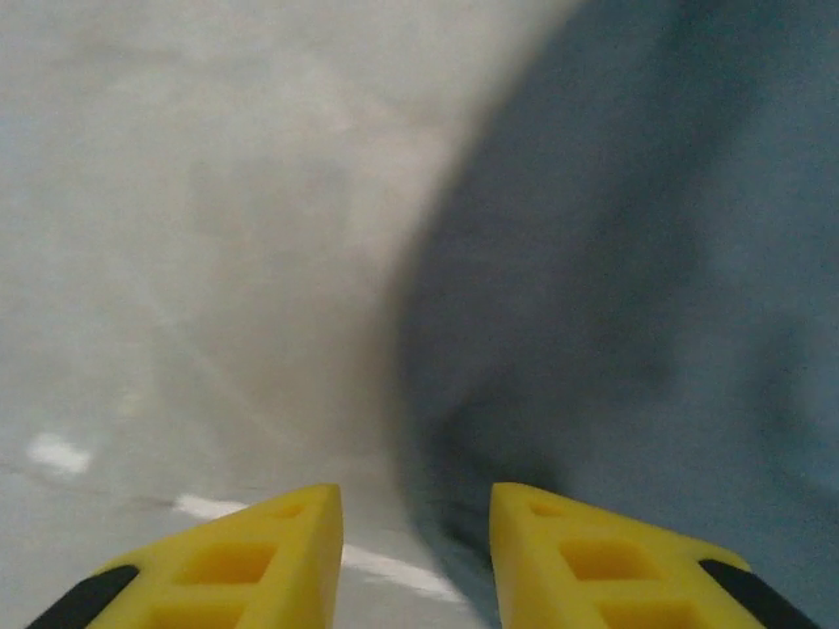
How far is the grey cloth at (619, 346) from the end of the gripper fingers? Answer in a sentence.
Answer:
The Euclidean distance from the gripper fingertips to the grey cloth at (619, 346) is 7.0 cm.
